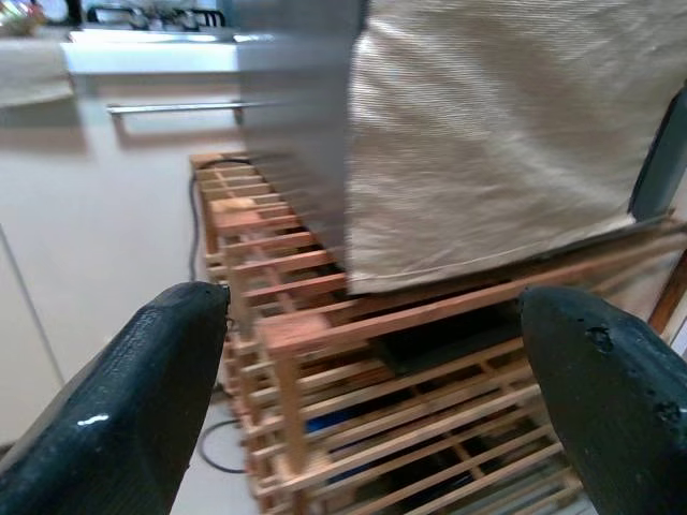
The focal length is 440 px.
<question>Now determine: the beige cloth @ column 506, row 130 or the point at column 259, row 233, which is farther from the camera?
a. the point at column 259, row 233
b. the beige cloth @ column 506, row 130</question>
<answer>a.</answer>
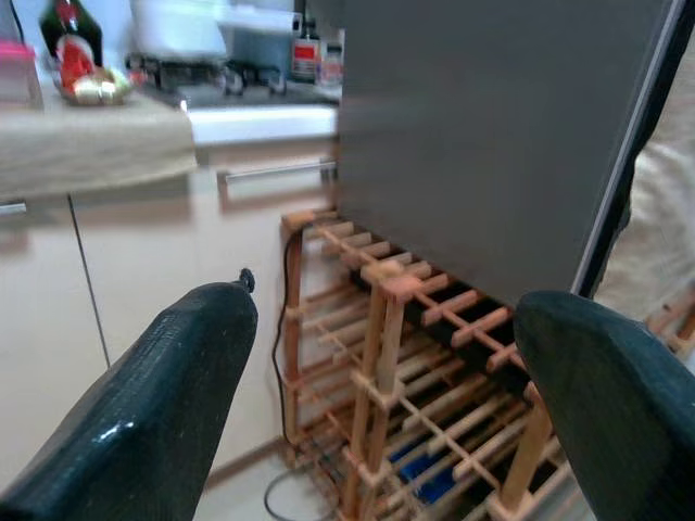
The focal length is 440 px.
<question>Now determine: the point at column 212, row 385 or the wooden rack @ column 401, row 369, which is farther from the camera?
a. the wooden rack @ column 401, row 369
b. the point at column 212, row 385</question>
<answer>a.</answer>
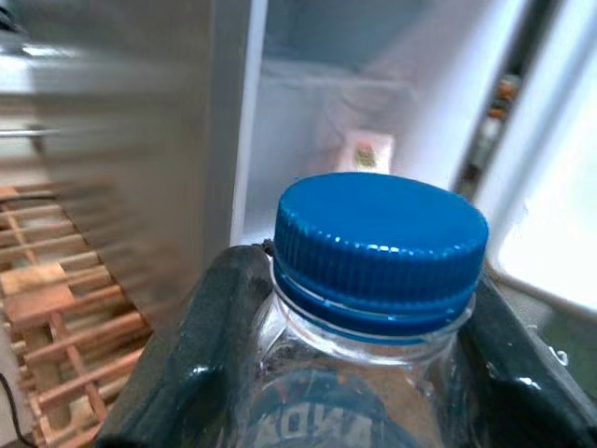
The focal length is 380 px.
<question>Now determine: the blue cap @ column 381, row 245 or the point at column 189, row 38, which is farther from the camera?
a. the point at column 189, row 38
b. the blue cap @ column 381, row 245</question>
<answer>a.</answer>
